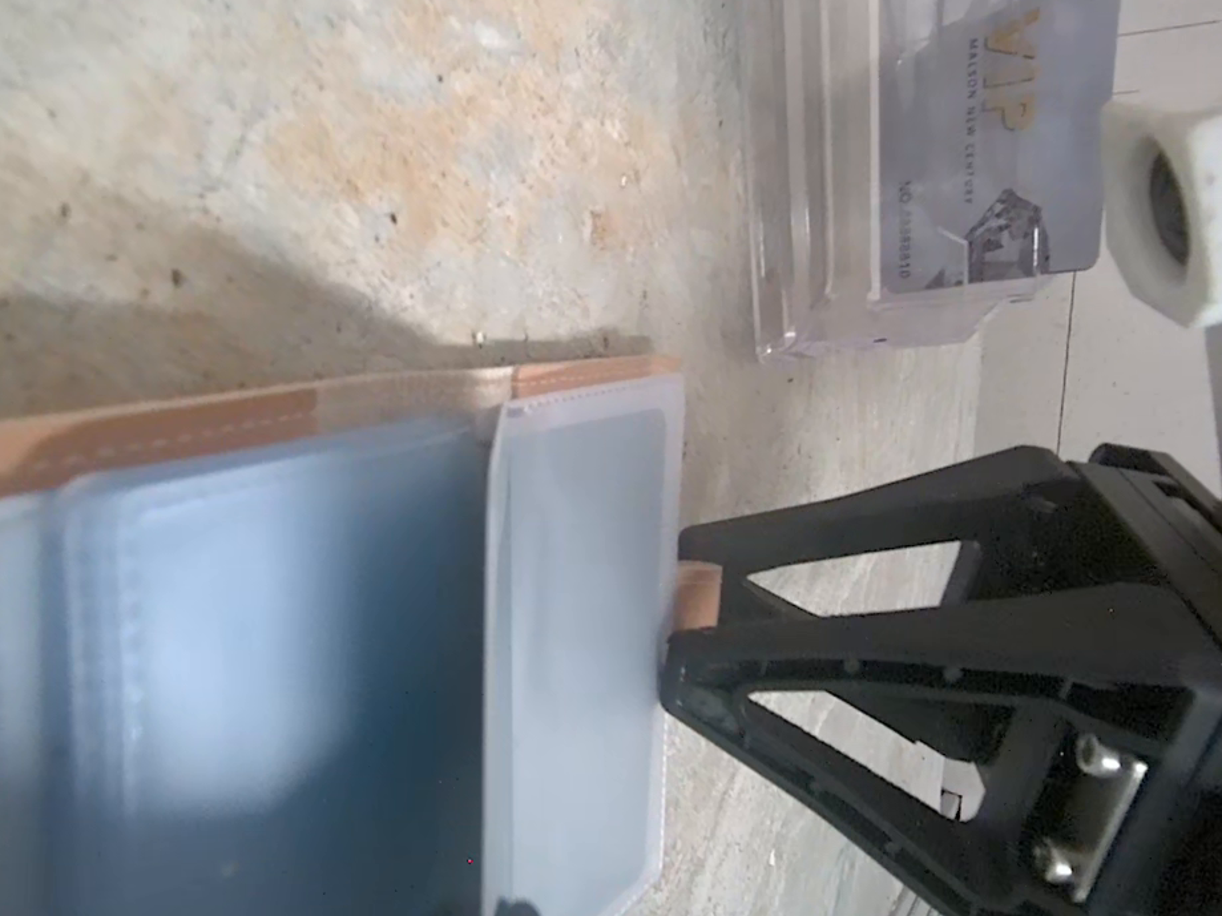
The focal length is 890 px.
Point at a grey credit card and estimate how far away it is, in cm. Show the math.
Location: (995, 32)
Opposite edges: (882, 86), (1110, 86)
Size in pixels = 1110 - 882 = 228 px
True size ≈ 5.5 cm
Depth = focal length · true size / size in pixels = 890 · 5.5 / 228 = 21.5 cm
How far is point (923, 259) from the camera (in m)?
0.239
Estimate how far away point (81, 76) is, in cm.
7.7
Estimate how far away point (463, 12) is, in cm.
11.9
